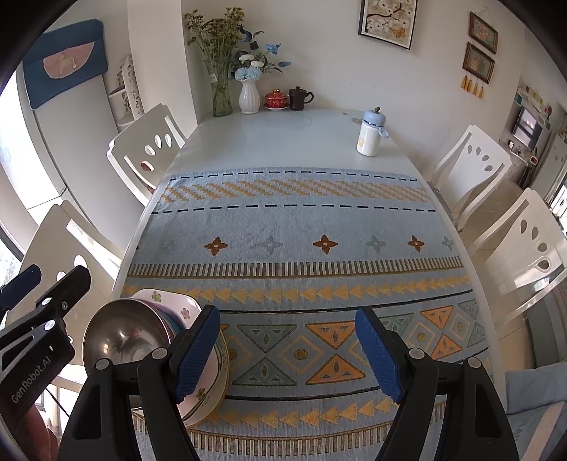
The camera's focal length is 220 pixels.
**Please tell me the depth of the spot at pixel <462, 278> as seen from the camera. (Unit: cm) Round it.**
Depth: 35 cm.

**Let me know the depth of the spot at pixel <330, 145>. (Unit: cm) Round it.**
The spot at pixel <330, 145> sits about 63 cm away.

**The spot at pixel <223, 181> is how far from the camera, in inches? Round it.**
Around 20 in.

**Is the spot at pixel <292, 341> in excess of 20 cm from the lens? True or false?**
True.

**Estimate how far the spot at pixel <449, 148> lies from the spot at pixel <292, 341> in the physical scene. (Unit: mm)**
~1471 mm

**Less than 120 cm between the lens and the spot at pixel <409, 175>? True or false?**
True.

